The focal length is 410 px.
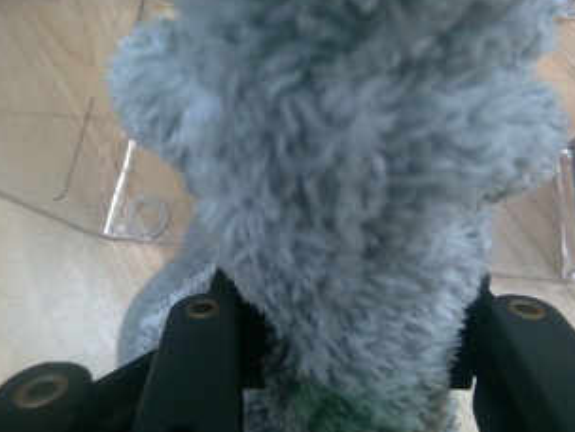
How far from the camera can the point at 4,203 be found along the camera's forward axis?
0.15m

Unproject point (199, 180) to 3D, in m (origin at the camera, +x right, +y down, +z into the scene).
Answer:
(-0.015, -0.006, 0.069)

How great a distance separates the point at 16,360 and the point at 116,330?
0.04 meters

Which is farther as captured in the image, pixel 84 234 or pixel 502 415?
pixel 84 234

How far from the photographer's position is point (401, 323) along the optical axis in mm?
69

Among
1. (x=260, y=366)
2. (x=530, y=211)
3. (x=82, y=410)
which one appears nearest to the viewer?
(x=82, y=410)

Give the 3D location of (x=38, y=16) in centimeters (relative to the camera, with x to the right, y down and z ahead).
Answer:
(-10.7, -8.6, 17.9)

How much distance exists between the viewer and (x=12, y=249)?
148 mm

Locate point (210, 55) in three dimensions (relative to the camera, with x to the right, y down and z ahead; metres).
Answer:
(-0.012, -0.025, 0.063)

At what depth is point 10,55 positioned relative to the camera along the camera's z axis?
6.87 inches

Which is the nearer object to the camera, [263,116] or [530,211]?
[263,116]

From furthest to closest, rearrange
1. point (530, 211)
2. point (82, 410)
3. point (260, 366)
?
1. point (530, 211)
2. point (260, 366)
3. point (82, 410)

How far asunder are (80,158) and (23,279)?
0.05 m

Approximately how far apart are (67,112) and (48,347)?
8.8cm

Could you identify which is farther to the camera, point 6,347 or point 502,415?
point 6,347

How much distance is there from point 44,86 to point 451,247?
17.0 centimetres

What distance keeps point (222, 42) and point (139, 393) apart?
0.184 ft

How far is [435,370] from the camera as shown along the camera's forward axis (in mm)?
73

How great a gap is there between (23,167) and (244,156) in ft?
0.43

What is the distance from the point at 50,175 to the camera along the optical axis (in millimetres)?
155

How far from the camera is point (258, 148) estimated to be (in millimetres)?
63

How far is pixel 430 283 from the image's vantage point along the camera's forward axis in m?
0.07

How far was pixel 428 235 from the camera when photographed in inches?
2.56
